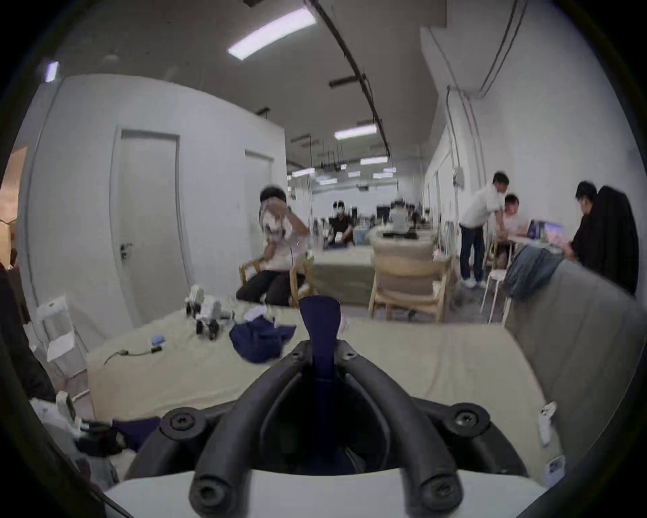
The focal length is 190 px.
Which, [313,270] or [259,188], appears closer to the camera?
[313,270]

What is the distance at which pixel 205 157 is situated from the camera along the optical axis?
2026 millimetres

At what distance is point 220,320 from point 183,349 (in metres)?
0.31

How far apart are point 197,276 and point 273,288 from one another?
1460mm

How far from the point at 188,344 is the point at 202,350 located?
118 millimetres

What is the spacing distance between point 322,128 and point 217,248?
7699mm

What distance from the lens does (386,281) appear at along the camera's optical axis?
1.25 m

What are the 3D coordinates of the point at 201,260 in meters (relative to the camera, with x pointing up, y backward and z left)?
(-0.006, -2.134, 1.561)

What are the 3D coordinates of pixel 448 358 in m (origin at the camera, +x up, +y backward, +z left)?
(-0.359, -0.544, -0.453)

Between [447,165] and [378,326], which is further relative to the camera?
[447,165]

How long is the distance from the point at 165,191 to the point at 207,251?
94.9cm

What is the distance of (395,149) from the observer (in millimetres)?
7062

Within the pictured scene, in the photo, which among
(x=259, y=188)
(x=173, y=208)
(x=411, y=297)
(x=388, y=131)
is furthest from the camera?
(x=388, y=131)

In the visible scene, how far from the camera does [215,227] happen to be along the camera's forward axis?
2.31 m

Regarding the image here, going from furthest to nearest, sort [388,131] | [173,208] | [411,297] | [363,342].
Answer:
[388,131]
[173,208]
[411,297]
[363,342]

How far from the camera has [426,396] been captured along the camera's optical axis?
1.355ft

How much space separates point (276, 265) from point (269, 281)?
0.14 m

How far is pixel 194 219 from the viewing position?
201.2cm

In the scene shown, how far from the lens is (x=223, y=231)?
8.050 feet

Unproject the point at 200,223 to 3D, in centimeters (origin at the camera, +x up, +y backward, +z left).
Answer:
(45.6, -209.0, 156.6)

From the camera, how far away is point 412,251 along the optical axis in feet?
3.34

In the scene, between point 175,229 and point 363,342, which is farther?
point 175,229

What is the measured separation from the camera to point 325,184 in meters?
8.20
